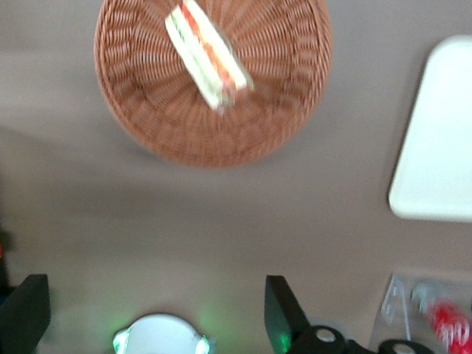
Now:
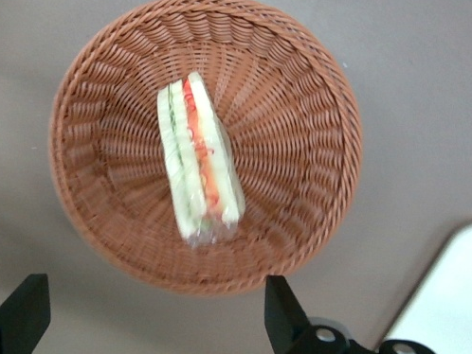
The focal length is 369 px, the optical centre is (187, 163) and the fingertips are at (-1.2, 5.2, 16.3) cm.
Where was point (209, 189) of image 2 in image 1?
[220, 69]
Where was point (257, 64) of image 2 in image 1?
out of view
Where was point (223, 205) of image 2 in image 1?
[233, 77]
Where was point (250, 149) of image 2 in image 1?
[246, 41]
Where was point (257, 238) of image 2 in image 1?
[273, 110]
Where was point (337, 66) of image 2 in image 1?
out of view
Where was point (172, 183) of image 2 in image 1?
[195, 76]
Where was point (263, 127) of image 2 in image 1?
[251, 21]
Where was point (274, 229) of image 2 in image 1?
[283, 98]
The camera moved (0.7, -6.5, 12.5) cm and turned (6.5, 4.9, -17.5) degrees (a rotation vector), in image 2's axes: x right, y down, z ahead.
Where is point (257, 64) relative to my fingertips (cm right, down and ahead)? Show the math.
In image 1: out of view, so can't triangulate
Depth ≈ 35.3 cm
Right of the camera = (x - centre x) * depth / focal length = (257 - 187) * 35.3 / 369 = 6.7 cm
Down from the camera = (y - centre y) * depth / focal length = (64 - 163) * 35.3 / 369 = -9.5 cm
From the fingertips = (right, down, depth) - fingertips = (6.7, -9.5, 35.3) - (-1.2, 5.2, 16.3) = (7.9, -14.7, 19.0) cm
Would the fingertips close on that exact spot? no
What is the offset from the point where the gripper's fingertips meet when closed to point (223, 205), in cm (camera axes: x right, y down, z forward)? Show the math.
In image 1: (233, 77)
Lens distortion: small
Corrected for the turn = (233, 77) rotated by (-6.5, -4.9, 17.5) degrees = (218, 133)
Shift in y = 133 - 205 = -72 px
Pixels from centre = 133 - 163 = -30 px
Depth = (focal length * move down - pixels from centre * move ahead) / shift = (369 * (-6.5) - (-30) * 12.5) / (-72) = (-2398.5 - (-375)) / (-72) = -2023.5 / (-72) = 28.1 cm
Right of the camera = (x - centre x) * depth / focal length = (223 - 187) * 28.1 / 369 = 2.7 cm
Down from the camera = (y - centre y) * depth / focal length = (205 - 163) * 28.1 / 369 = 3.2 cm
From the fingertips = (right, down, depth) - fingertips = (2.7, 3.2, 28.1) - (-1.2, 5.2, 16.3) = (3.9, -2.0, 11.8) cm
Would the fingertips close on that exact spot? no
